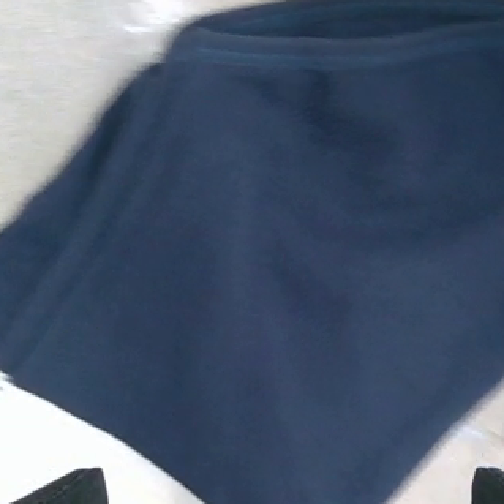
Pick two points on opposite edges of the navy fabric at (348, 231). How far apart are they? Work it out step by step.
True size ≈ 14.9 cm
Endpoints: (163, 59), (503, 375)
Apparent size = sqrt((503 - 163)^2 + (375 - 59)^2) = 464 px
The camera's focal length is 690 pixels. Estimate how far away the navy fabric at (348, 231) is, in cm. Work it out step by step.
Distance from the camera = focal length * true size / apparent size = 690 * 14.9 / 464 = 22.2 cm
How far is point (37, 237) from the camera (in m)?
0.198
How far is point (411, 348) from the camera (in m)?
0.223
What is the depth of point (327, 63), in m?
0.208
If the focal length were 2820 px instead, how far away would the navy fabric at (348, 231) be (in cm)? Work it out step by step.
Distance from the camera = focal length * true size / apparent size = 2820 * 14.9 / 464 = 90.6 cm
